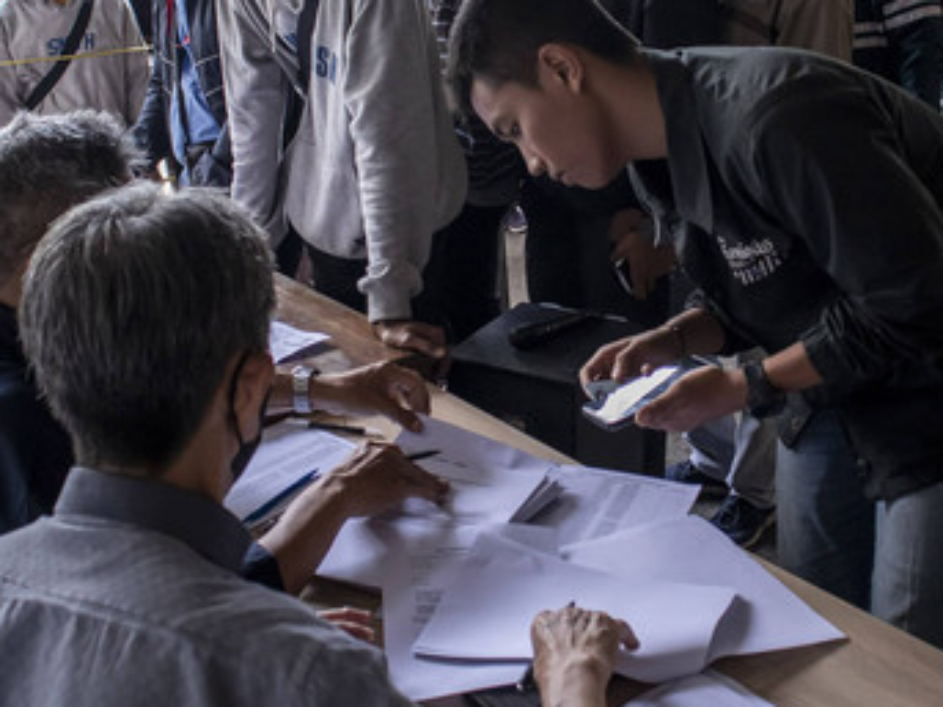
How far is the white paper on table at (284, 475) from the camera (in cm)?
167.3
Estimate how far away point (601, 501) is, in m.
1.481
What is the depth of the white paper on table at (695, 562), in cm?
131.6
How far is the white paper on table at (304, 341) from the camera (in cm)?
211.3
